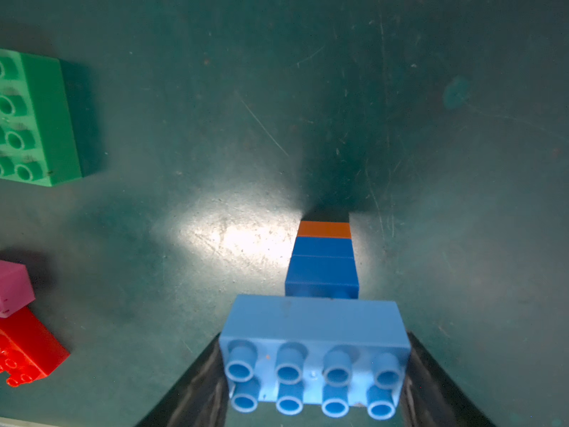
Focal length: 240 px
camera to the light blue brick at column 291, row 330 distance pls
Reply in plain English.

Depth: 7.9 cm.

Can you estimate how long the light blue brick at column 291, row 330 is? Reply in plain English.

Approximately 5.9 cm.

